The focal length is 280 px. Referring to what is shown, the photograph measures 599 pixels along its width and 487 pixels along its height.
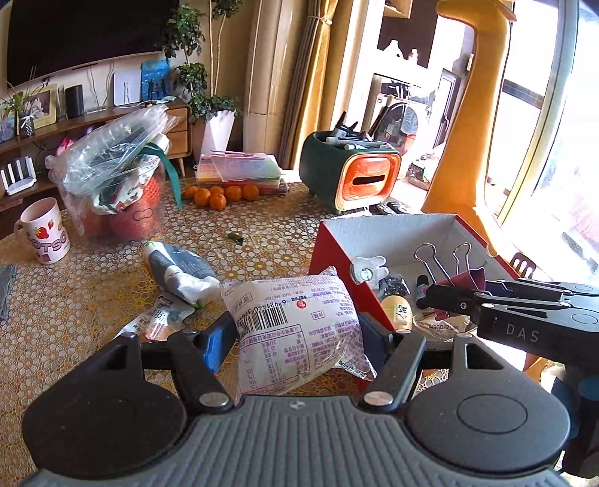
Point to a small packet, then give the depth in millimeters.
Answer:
(157, 318), 313 millimeters

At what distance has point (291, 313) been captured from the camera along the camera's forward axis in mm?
124

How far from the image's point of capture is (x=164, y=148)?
1.379 feet

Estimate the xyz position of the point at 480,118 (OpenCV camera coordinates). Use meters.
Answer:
(0.526, -0.375, 0.610)

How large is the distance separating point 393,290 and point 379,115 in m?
1.701

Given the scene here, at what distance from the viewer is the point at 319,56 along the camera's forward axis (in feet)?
4.481

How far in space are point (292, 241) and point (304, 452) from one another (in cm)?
46.3

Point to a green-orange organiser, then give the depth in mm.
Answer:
[352,172], 534 mm

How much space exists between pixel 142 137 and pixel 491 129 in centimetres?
87.4

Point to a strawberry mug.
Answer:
(43, 230)

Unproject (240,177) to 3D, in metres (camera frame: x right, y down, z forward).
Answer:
(-0.118, -0.152, 0.573)

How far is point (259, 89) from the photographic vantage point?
156.2 cm

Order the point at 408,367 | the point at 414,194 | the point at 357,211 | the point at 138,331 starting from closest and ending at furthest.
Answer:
the point at 408,367 → the point at 138,331 → the point at 357,211 → the point at 414,194

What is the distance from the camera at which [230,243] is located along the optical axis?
18.76 inches

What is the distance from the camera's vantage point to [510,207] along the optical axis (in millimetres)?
940

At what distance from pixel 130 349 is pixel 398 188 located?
2300mm

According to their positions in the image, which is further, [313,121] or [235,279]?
[313,121]

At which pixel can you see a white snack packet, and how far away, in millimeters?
[299, 311], 126 millimeters

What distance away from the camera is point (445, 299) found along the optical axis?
6.44 inches

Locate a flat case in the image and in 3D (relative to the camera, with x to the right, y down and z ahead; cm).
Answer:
[239,172], at (-12.2, -16.7, 58.5)

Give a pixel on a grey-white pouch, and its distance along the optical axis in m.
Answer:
(179, 271), 0.312 m

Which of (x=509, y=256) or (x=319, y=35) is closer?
(x=509, y=256)

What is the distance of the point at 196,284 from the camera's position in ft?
1.047
